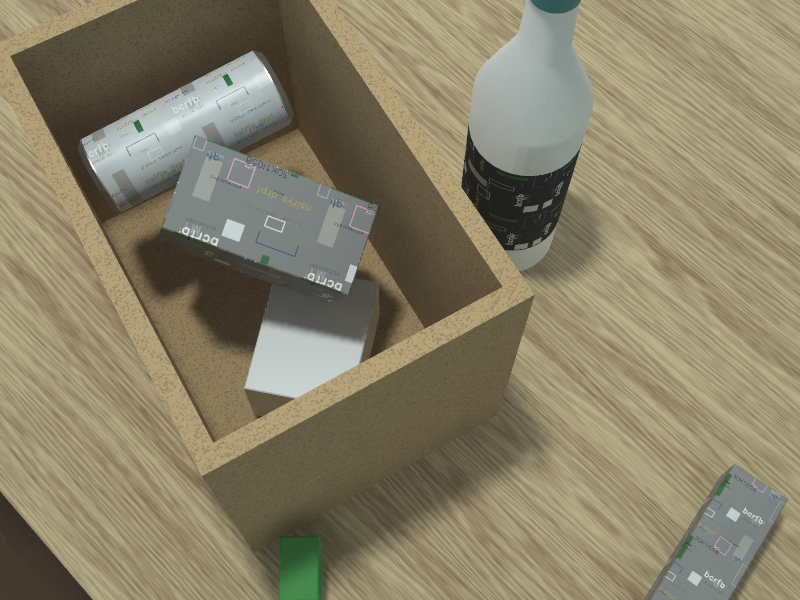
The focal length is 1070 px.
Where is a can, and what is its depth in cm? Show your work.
Position in the image: (173, 124)
Edges: (93, 179), (279, 83)
Apparent span = sqrt((279 - 93)^2 + (179 - 83)^2) = 209 px
Real span: about 13.3 cm
Distance = focal length * real span / apparent span = 1070 * 13.3 / 209 = 68.1 cm
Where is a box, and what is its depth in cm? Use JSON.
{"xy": [309, 343], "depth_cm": 73.2}
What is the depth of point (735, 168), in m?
0.863
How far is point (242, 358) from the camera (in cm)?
79.3
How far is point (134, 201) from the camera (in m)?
0.691
